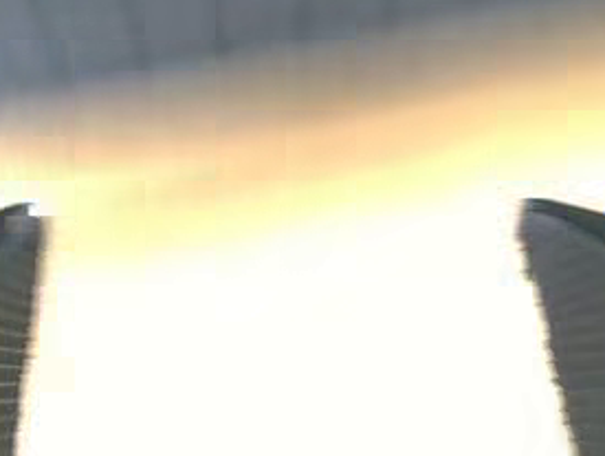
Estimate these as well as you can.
Depth reading at the spot at (289, 188)? No need to be exact.
That's 0.25 m.
Depth reading at the spot at (467, 14)? No need to be exact.
That's 0.24 m.
Depth reading at the spot at (291, 113)? No need to be exact.
That's 0.26 m.
Depth reading at the spot at (276, 27)? No need to be exact.
That's 0.23 m.
Depth reading at the spot at (542, 247)? No need to be exact.
That's 0.10 m.
Depth reading at the spot at (1, 225)? No need to be exact.
That's 0.09 m.
Find out if the spot at (315, 371) is farther than 0.6 m from the camera
(yes/no)
no
